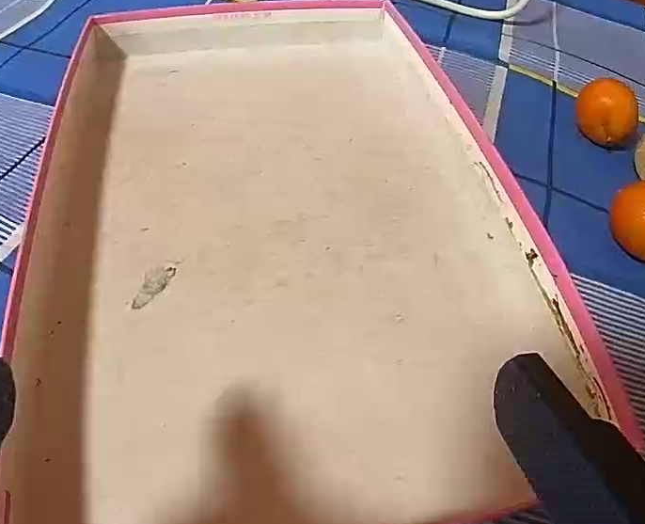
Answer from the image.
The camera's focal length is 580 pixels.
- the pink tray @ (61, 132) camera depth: 234 mm
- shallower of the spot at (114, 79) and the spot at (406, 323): The spot at (406, 323)
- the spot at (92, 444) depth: 167 mm
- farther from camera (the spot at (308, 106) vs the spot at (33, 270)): The spot at (308, 106)
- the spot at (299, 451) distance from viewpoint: 174 mm
